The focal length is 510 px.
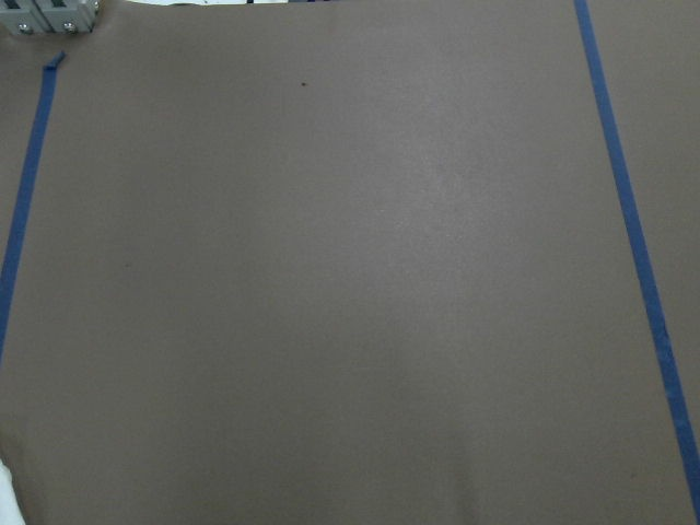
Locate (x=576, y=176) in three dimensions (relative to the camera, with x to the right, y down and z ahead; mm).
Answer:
(152, -57, 341)

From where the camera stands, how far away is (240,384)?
0.291 meters

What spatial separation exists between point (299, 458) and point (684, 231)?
279 mm

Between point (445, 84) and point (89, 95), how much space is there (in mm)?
258

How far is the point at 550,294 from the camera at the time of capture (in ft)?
1.021

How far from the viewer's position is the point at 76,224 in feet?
1.078

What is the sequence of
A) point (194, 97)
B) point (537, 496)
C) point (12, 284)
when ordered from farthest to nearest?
point (194, 97)
point (12, 284)
point (537, 496)

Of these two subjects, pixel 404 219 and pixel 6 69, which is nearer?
pixel 404 219

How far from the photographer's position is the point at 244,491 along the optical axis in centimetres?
27.1

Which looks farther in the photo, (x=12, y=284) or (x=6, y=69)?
(x=6, y=69)

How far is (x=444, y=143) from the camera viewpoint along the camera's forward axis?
1.149 ft

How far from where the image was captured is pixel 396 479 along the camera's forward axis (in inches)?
10.72

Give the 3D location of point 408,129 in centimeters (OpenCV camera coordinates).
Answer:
(4.0, -9.2, 35.4)

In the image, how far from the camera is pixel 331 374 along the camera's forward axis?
0.960 feet

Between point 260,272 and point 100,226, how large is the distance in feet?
0.364

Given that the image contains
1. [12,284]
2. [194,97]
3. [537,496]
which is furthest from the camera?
[194,97]

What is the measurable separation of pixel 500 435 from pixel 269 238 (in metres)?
0.181

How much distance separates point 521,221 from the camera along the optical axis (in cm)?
32.9

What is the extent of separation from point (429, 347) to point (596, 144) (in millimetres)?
187

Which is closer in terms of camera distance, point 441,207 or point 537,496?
point 537,496

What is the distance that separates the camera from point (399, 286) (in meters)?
0.313

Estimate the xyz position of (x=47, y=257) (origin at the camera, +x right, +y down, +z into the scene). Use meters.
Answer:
(-0.193, -0.002, 0.320)

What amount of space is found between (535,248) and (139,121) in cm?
28.4
